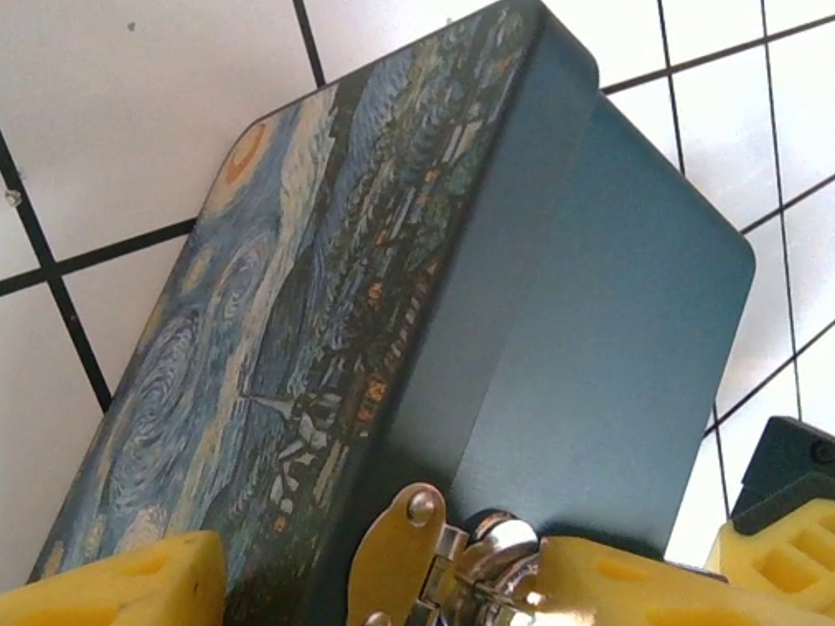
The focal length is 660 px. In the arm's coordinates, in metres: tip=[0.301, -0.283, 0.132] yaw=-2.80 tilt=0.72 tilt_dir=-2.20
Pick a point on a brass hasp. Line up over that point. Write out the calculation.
Brass hasp: pixel (400, 565)
Where the gripper would land: (381, 568)
Gap right in the image ~ -0.002 m
Gap up in the image ~ 0.004 m
Image right, in the arm's axes = (cos(yaw), sin(yaw)) = (cos(-2.80), sin(-2.80)) = (-0.942, -0.335)
Image up, in the arm's axes = (-sin(yaw), cos(yaw)) = (0.335, -0.942)
Move = gap right * image right + gap up * image up = -0.002 * (-0.942, -0.335) + 0.004 * (0.335, -0.942) = (0.003, -0.003) m
Target = tip + move = (0.301, -0.283) + (0.003, -0.003) = (0.304, -0.286) m
Distance to move = sqrt(0.003**2 + (-0.003)**2) = 0.004 m
Already lined up (within 0.02 m)? 0.004 < 0.02, so yes
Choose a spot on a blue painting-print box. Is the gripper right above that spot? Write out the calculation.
Blue painting-print box: pixel (344, 311)
Where the gripper would land: (381, 568)
Gap right in the image ~ 0.001 m
Gap up in the image ~ 0.037 m
Image right, in the arm's axes = (cos(yaw), sin(yaw)) = (cos(-2.80), sin(-2.80)) = (-0.942, -0.335)
Image up, in the arm's axes = (-sin(yaw), cos(yaw)) = (0.335, -0.942)
Move = gap right * image right + gap up * image up = 0.001 * (-0.942, -0.335) + 0.037 * (0.335, -0.942) = (0.011, -0.035) m
Target = tip + move = (0.301, -0.283) + (0.011, -0.035) = (0.312, -0.318) m
Distance to move = sqrt(0.011**2 + (-0.035)**2) = 0.037 m
Lined up (within 0.02 m)? 0.037 >= 0.02, so no
